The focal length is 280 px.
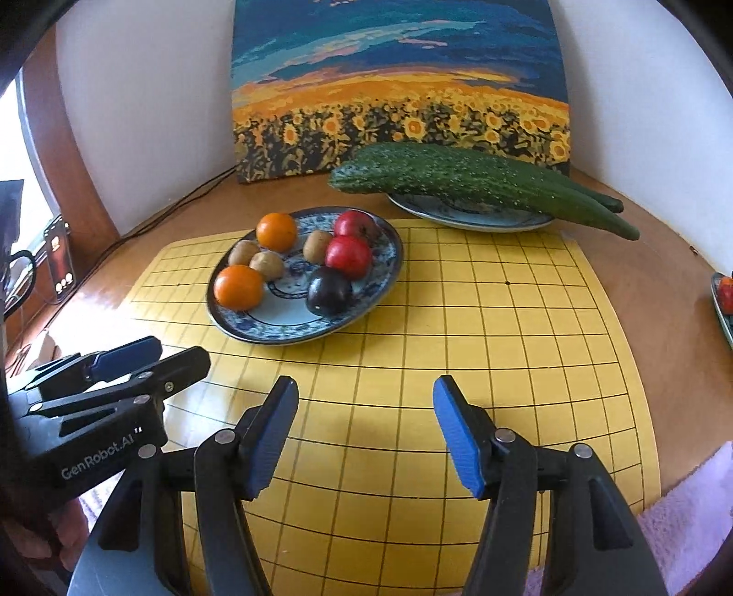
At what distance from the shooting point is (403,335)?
161 millimetres

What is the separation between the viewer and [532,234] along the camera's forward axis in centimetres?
21.2

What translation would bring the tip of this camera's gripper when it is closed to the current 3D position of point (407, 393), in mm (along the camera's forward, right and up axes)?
(8, 19, -7)

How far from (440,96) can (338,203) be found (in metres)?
0.20

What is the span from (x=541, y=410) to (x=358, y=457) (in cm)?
9.5

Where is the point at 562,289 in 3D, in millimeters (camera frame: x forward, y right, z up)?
(167, 141, 13)

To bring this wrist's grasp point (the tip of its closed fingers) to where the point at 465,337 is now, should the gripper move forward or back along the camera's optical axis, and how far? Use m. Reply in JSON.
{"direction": "forward", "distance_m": 0.026}

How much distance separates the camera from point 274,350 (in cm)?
16.4

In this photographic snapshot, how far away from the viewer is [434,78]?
26.0 centimetres

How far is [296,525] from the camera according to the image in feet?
0.32

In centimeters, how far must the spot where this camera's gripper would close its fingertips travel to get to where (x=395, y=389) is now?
1.8

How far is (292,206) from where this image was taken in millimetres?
302

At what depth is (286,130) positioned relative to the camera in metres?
0.33

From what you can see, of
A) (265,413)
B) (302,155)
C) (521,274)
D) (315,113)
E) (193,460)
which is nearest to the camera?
(193,460)

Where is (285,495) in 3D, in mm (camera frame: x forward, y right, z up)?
(107, -38, -88)

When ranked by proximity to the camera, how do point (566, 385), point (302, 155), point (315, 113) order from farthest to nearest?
point (302, 155) → point (315, 113) → point (566, 385)

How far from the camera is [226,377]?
15.4 cm

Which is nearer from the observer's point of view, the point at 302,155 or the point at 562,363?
the point at 562,363

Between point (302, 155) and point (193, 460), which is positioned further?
point (302, 155)

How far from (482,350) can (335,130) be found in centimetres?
33.0

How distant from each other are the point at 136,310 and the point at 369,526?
27.5 cm

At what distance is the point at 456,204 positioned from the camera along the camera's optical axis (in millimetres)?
246

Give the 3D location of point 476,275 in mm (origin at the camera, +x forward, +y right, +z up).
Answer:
(186, 77, 22)

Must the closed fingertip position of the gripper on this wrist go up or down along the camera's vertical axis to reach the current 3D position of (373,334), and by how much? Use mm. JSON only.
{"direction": "up", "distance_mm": 20}

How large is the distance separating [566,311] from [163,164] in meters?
0.61

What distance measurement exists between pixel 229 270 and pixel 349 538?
168 mm
